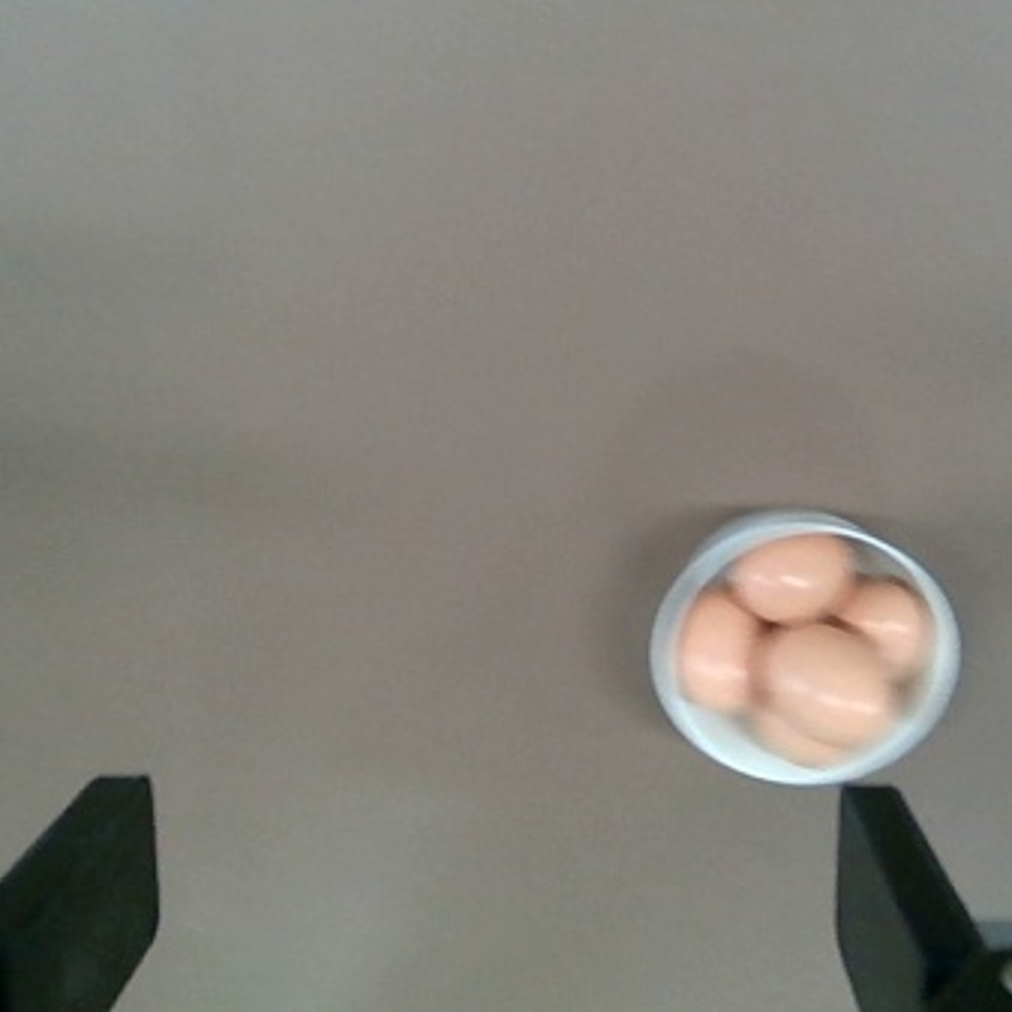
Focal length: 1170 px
How long is the small smooth tan-orange oval egg at pixel column 788, row 578 please? No need to be exact. Use a full sentence.
=> The real-world length of the small smooth tan-orange oval egg at pixel column 788, row 578 comes to approximately 5 centimeters.
7.7 centimeters of clearance, enough for the small smooth tan-orange oval egg at pixel column 788, row 578? Write 1 for yes and 0 for no.
=> 1
